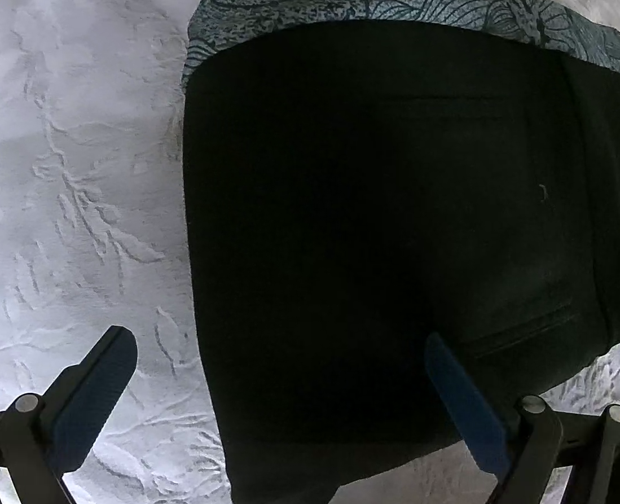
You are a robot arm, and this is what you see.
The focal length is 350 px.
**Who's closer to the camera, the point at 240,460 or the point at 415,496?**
The closer one is the point at 240,460.

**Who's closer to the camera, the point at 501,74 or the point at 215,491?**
The closer one is the point at 501,74.

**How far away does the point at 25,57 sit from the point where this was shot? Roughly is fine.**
The point at 25,57 sits about 6 inches away.

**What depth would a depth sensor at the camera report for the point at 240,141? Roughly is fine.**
The camera is 5 inches from the point at 240,141.

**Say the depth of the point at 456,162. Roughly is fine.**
Approximately 5 inches.

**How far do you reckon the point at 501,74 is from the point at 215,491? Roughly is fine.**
Around 12 inches, point to point.

